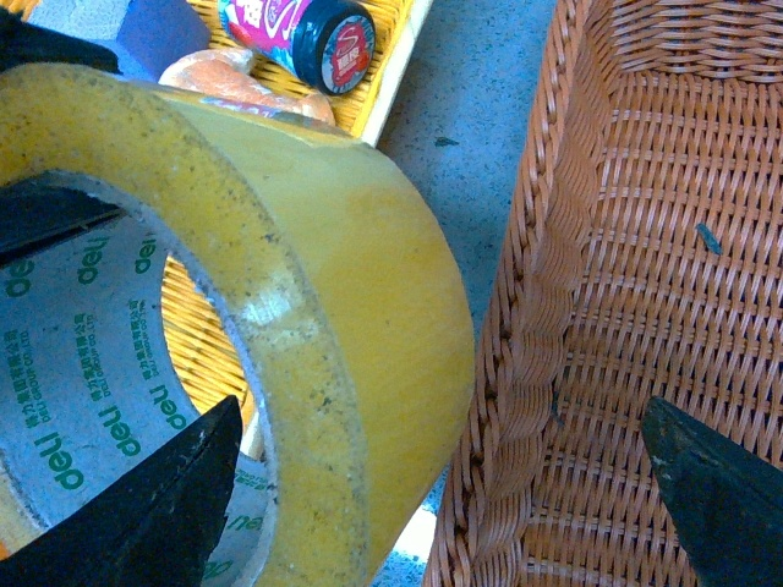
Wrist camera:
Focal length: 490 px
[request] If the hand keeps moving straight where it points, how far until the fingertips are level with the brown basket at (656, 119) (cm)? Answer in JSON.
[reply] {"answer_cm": 17.9}
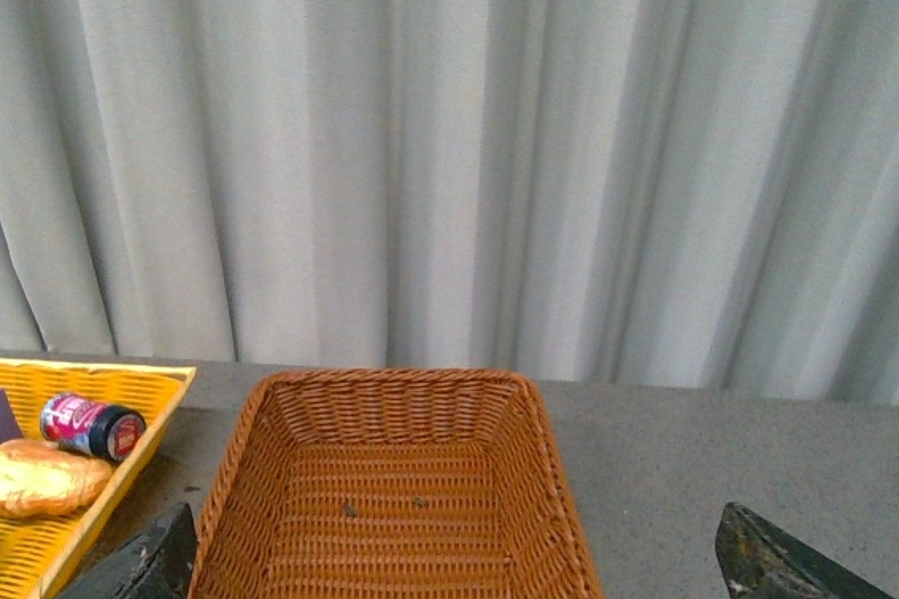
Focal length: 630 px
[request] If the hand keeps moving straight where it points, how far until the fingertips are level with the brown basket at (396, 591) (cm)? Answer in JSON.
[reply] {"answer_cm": 21.4}
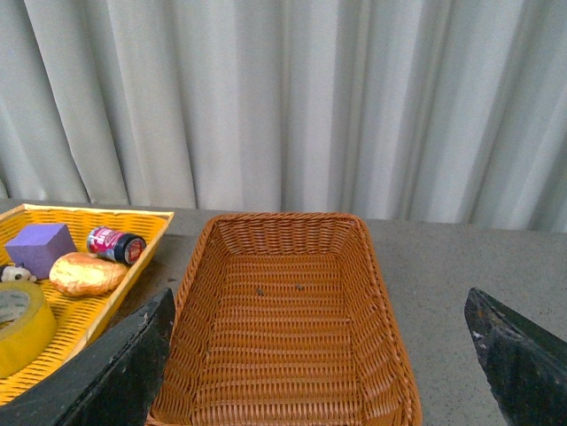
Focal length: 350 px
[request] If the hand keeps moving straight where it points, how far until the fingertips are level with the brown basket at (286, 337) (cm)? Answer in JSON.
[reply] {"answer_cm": 21.3}
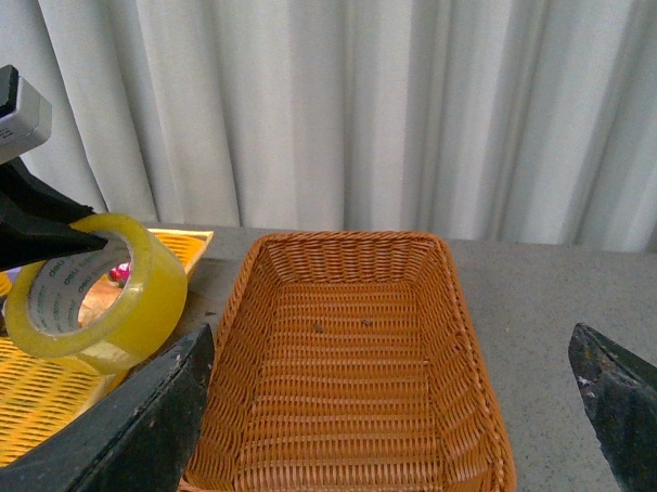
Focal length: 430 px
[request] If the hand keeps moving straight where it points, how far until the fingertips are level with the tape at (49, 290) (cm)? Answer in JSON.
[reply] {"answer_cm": 17.5}
